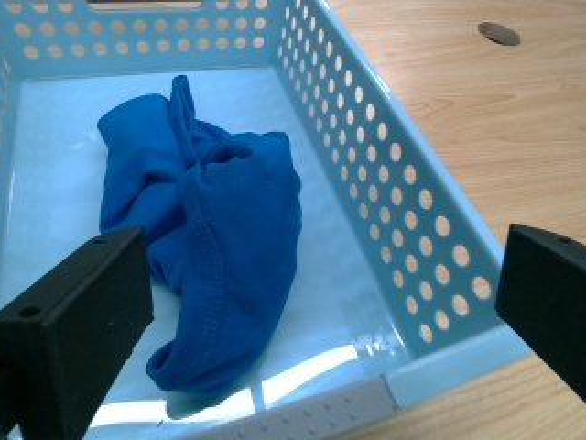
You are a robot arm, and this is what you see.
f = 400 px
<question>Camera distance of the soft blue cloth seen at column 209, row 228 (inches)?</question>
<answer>6.2</answer>
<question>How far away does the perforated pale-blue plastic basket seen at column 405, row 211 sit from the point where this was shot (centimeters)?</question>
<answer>19.4</answer>
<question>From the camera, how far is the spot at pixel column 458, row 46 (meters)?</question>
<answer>0.417</answer>
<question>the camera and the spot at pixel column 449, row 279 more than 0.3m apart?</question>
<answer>no</answer>
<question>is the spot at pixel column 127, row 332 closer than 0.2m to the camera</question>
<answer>yes</answer>
